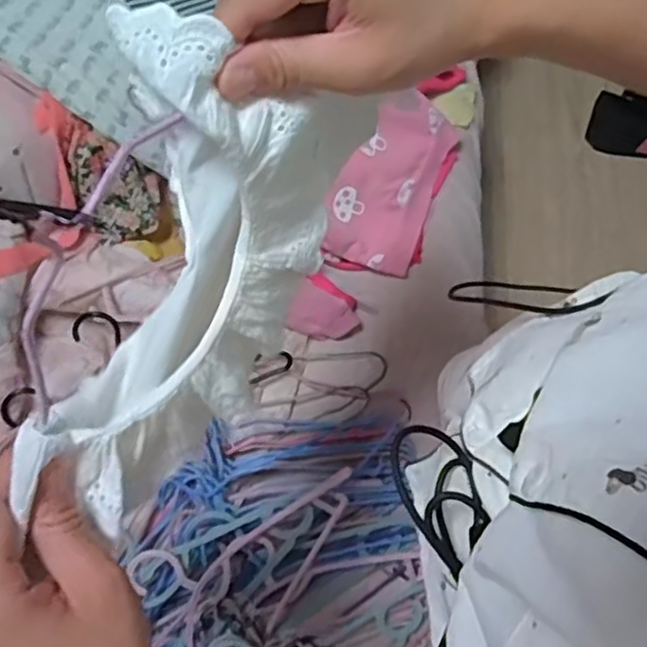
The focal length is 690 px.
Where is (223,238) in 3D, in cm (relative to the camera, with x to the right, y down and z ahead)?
(-4.8, -4.2, 34.0)

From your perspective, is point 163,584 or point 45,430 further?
point 163,584

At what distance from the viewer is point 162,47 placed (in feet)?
0.917

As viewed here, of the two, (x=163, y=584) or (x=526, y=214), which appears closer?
(x=163, y=584)

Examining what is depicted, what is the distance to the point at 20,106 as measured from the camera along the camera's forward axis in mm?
820

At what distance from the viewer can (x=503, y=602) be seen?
0.303m

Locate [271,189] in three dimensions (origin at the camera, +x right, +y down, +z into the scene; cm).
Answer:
(-2.4, -6.4, 32.8)

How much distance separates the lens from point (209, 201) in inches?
13.14

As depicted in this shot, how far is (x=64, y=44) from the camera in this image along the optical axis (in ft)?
2.645

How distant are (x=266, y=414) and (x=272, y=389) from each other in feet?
0.113

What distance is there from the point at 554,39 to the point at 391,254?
0.655m

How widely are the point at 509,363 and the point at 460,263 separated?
0.532 meters

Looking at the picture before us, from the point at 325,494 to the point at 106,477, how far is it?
51.3 cm

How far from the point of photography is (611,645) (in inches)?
9.18

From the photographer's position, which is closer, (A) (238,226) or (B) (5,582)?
(B) (5,582)

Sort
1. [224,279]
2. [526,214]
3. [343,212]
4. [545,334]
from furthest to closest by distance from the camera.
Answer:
[526,214], [343,212], [545,334], [224,279]

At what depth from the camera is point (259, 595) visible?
2.839 ft

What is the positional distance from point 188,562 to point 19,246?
0.431 m

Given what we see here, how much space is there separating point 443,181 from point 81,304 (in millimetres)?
514

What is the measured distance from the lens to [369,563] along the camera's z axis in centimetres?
87.3

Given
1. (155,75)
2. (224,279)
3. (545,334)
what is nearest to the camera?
(155,75)

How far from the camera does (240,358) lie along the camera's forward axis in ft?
1.254

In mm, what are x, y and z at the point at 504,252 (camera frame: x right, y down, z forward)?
(358, -141, 1329)
